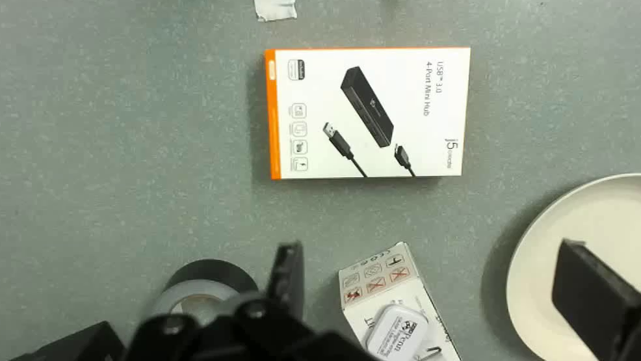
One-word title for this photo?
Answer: Tabletop
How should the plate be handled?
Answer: Grip it gently by the rim
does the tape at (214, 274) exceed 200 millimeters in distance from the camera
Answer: yes
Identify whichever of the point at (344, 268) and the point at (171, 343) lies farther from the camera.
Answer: When the point at (344, 268) and the point at (171, 343) are compared by camera distance, the farther is the point at (344, 268).
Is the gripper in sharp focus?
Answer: No, the dark gripper parts near the bottom look blurry.
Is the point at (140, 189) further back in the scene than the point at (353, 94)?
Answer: yes
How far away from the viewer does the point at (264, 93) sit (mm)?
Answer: The range from the camera to the point at (264, 93) is 508 millimeters.
